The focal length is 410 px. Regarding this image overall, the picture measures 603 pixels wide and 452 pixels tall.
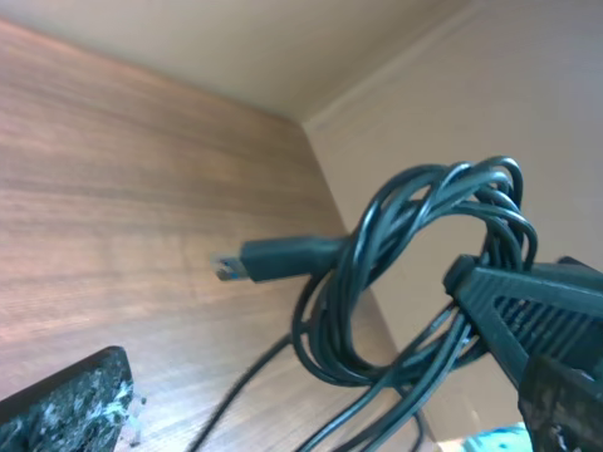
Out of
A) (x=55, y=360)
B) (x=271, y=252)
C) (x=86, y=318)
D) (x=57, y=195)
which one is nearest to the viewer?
(x=271, y=252)

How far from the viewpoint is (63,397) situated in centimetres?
7.4

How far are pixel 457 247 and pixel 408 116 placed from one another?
303 millimetres

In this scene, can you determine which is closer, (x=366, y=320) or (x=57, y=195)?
(x=57, y=195)

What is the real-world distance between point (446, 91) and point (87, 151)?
66.9 cm

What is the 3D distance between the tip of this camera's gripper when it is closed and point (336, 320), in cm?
3.9

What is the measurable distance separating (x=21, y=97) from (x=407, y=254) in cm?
70.6

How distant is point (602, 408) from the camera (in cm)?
6.5

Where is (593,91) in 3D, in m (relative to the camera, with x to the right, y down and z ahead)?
(0.513, -0.237, 0.673)

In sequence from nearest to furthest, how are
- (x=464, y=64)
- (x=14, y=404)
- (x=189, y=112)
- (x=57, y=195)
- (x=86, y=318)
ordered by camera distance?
1. (x=14, y=404)
2. (x=86, y=318)
3. (x=57, y=195)
4. (x=189, y=112)
5. (x=464, y=64)

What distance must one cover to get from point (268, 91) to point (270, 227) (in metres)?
0.307

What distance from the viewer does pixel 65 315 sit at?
41.4 cm

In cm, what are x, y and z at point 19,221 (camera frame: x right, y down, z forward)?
(-27.9, -0.4, 42.2)

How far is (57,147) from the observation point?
49.0 cm

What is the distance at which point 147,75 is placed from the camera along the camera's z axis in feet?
2.180

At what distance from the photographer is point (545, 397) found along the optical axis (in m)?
0.081

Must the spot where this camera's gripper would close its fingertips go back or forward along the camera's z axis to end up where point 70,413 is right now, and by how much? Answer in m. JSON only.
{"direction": "back", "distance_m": 0.019}

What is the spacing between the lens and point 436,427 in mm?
845

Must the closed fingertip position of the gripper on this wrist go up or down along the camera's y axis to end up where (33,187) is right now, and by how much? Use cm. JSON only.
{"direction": "up", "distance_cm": 7.4}

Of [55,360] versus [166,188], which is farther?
[166,188]

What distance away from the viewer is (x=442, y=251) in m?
0.832

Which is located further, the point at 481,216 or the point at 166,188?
the point at 166,188

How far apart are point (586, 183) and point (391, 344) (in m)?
0.493

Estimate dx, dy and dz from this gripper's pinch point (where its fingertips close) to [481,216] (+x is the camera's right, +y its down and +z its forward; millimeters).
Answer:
(58, -37, 45)

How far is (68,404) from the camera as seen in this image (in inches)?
2.98

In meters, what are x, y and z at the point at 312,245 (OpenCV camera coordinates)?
(0.004, 0.006, 0.131)

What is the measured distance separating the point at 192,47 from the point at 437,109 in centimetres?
49.2
